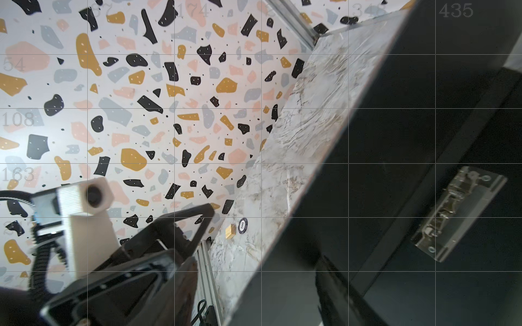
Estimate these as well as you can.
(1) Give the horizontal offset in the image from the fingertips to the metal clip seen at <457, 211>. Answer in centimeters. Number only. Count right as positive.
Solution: +21.0
